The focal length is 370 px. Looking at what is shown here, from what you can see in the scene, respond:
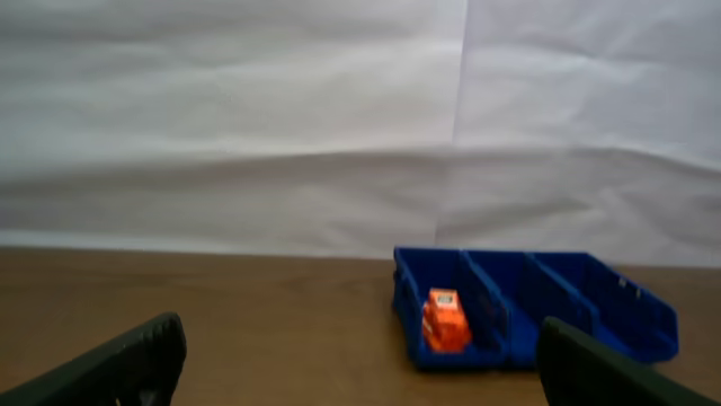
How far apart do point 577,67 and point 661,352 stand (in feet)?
1.433

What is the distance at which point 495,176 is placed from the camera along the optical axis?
63.5cm

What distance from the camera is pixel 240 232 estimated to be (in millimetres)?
646

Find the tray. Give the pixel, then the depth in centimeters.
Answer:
(530, 310), 50.8 centimeters

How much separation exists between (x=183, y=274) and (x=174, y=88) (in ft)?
0.971

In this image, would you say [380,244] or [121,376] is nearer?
[121,376]

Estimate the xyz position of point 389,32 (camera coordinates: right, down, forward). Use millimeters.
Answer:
(57, -268, 567)

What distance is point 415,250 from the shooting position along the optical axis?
51.9cm

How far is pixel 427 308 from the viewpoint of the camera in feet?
1.500

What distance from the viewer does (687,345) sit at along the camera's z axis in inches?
18.54

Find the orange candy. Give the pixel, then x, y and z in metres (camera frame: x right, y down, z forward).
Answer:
(444, 321), at (0.106, 0.136, 0.420)

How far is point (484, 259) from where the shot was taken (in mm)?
535

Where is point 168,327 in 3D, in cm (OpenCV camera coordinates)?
(-4.8, 3.2, 9.4)

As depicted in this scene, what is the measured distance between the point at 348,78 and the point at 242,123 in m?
0.187

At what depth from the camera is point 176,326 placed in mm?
98

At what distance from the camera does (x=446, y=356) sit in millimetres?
392

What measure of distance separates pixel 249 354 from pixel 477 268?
0.296 metres

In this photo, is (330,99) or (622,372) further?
(330,99)

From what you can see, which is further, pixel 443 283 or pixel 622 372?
pixel 443 283
